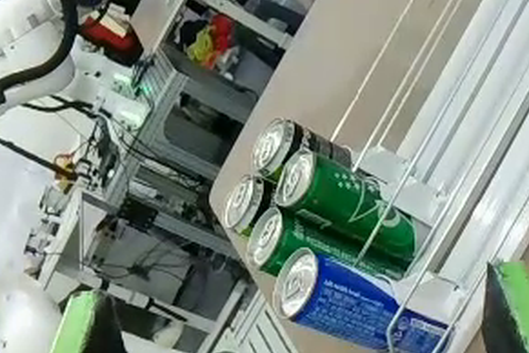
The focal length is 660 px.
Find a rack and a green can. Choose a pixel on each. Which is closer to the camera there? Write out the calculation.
Rack: pixel (477, 164), depth: about 55.8 cm
Green can: pixel (319, 188), depth: about 50.2 cm
Compare the depths: 50.2 < 55.8
Answer: green can
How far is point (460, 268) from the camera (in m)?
0.51
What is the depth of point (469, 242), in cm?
52.1
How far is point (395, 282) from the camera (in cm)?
46.5
